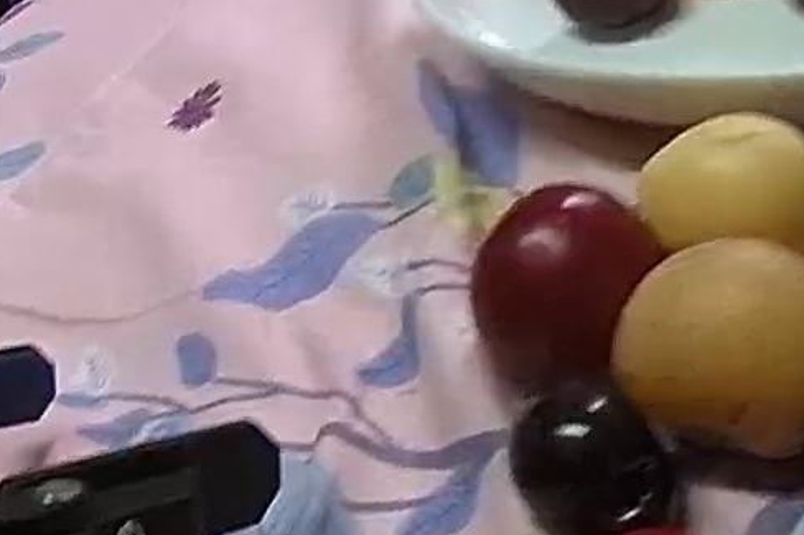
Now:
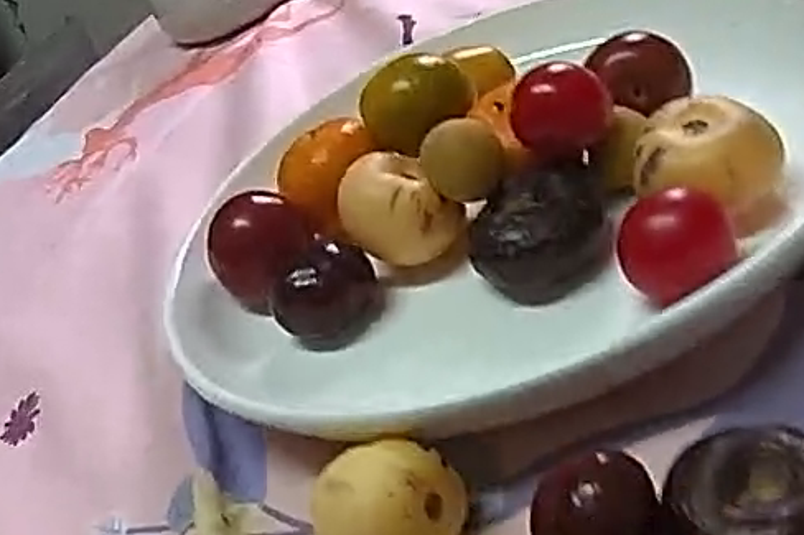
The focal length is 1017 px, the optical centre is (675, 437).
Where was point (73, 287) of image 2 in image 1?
out of view
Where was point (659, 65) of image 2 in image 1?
out of view
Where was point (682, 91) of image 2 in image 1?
out of view
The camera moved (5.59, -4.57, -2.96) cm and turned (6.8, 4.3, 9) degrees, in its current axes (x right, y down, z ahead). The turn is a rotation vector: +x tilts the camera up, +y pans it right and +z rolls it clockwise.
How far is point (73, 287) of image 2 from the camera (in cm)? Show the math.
Same point in image 1: out of view, so can't triangulate
Depth by eye ≈ 43.2 cm
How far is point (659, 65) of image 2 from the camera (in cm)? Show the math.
Same point in image 1: out of view, so can't triangulate
Depth by eye ≈ 33.5 cm
